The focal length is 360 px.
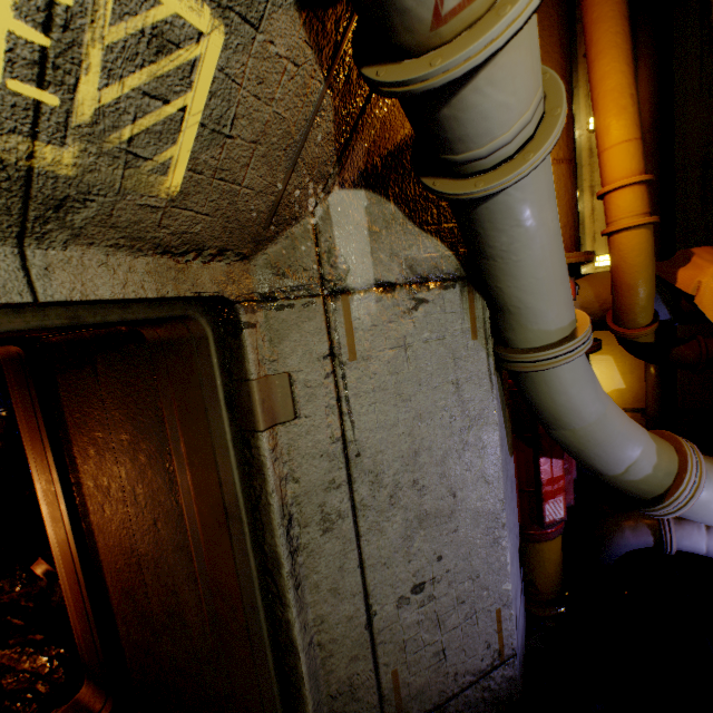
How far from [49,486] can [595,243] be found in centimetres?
507

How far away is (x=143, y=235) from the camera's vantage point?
0.90 m

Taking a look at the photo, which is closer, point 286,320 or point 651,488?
point 286,320

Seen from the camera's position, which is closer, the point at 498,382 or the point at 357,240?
the point at 357,240

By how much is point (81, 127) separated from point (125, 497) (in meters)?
1.76

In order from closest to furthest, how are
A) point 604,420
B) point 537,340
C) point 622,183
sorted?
point 537,340
point 604,420
point 622,183

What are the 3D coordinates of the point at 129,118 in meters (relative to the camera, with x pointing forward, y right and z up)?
(0.72, -0.46, 0.48)

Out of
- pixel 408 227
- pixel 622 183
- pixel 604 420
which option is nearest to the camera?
pixel 408 227

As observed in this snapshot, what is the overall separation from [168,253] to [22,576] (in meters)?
4.36

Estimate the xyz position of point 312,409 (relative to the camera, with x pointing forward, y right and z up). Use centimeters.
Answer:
(141, -17, -21)

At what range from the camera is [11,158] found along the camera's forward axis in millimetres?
625

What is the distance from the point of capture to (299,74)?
0.94 m

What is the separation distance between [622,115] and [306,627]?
338 cm

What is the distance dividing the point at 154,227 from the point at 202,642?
6.27 ft

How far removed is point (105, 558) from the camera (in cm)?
205

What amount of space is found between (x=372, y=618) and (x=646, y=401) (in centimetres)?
368

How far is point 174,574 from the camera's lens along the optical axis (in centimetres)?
173

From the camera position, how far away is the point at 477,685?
6.24 ft

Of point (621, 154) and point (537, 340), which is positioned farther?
point (621, 154)

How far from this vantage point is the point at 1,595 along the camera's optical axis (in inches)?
133

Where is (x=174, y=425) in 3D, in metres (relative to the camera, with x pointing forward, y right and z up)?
(1.43, -0.73, -0.28)

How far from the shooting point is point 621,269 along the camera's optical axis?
8.07ft

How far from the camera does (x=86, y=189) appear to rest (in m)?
0.74
